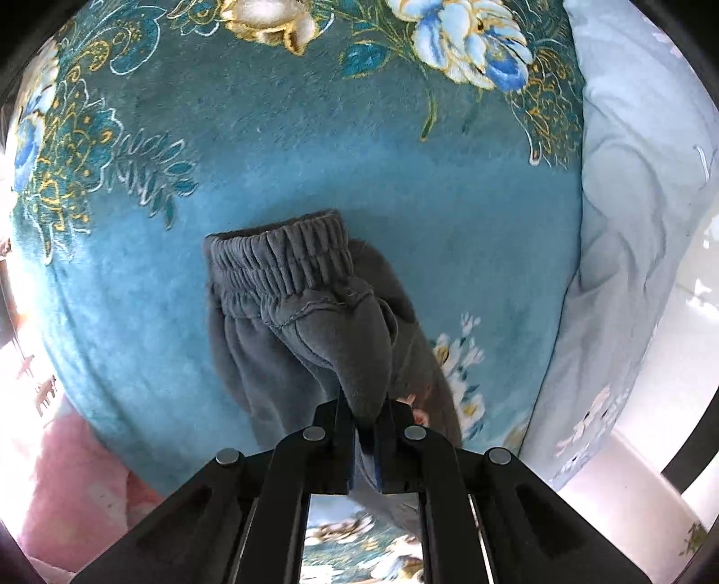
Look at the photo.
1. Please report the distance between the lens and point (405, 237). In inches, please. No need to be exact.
~9 in
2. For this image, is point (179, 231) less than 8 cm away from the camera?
no
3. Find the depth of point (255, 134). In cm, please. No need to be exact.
~17 cm
